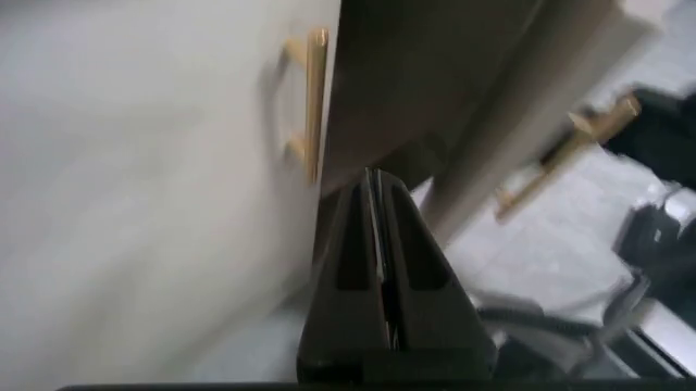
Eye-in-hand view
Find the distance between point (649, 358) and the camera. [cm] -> 39.8 centimetres
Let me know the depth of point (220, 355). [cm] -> 64.9 centimetres
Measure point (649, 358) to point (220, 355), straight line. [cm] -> 63.8 centimetres
